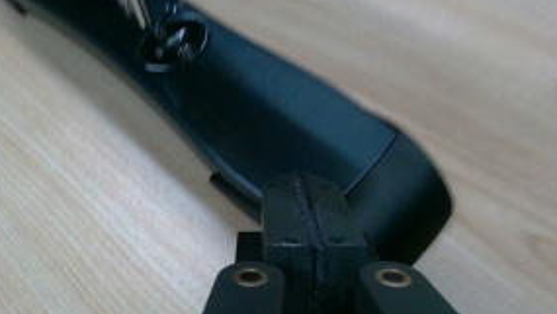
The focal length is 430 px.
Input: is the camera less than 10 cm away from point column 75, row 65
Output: no
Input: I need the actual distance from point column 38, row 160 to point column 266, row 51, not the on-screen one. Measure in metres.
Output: 0.09 m
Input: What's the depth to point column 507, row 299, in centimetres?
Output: 12 cm
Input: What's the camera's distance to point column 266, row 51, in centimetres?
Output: 15 cm
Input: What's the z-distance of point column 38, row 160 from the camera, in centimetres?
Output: 15 cm
